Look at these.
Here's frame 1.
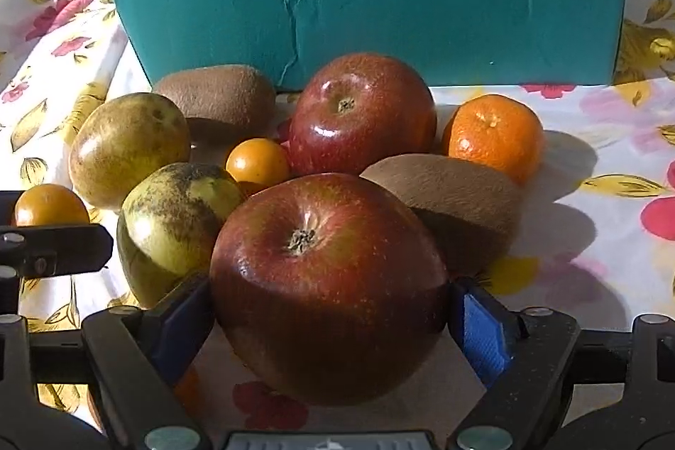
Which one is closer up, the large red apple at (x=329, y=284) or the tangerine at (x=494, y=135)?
the large red apple
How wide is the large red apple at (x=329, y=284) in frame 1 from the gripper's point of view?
around 5.7 cm
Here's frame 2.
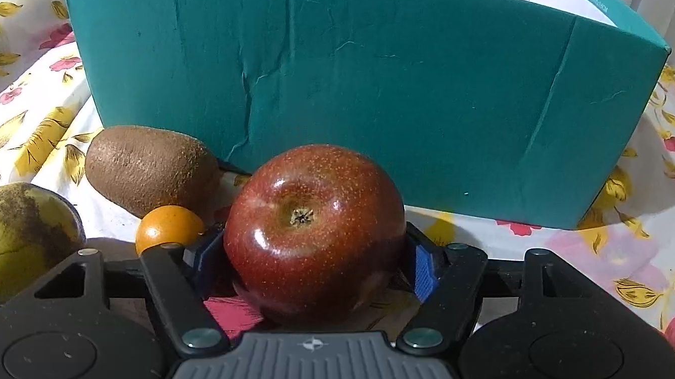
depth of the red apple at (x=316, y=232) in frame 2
around 10.0 cm
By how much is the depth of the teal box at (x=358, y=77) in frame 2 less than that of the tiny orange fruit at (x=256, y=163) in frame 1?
9.8 cm
